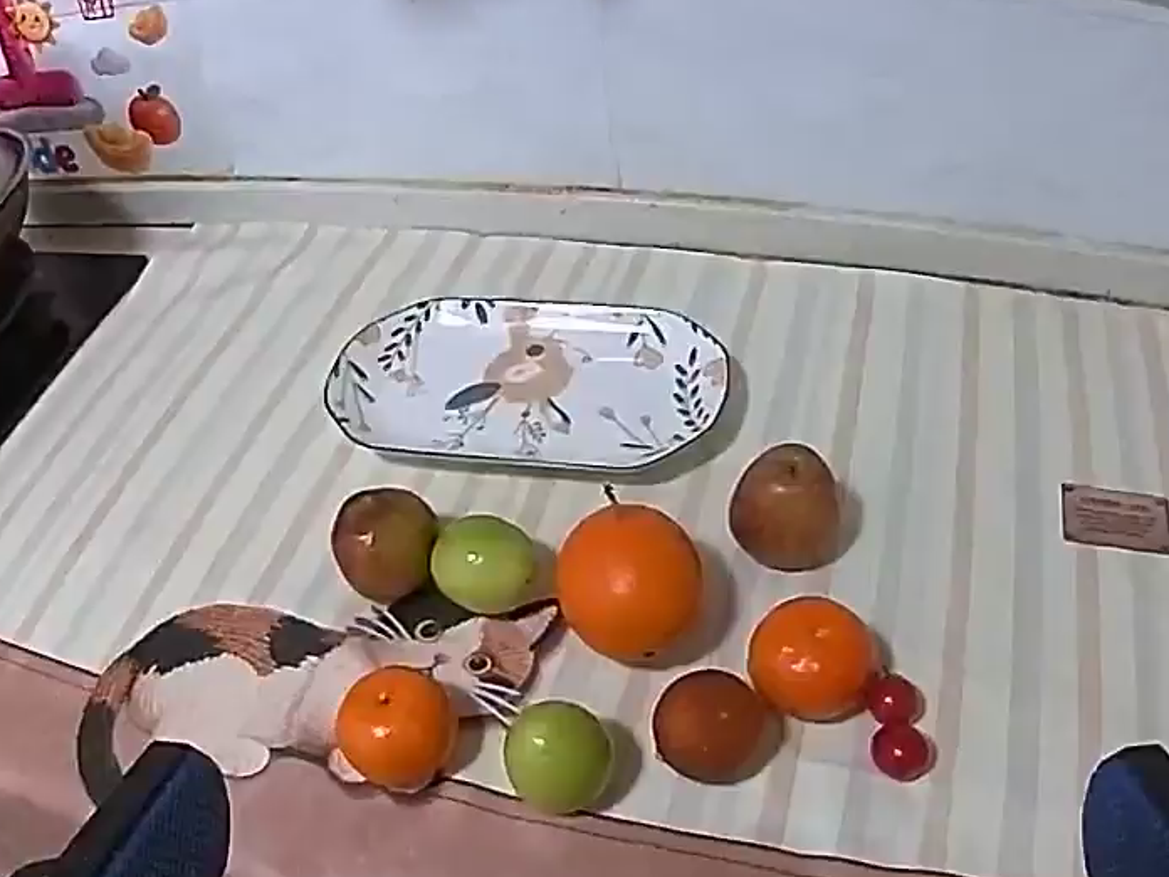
Suppose the picture is shown in a mirror. Does the small brown card seen at (x=1094, y=516) then appear on the left?
yes
Is the strip of image to the left of the small brown card seen at (x=1094, y=516) wider than the strip to its right?
yes
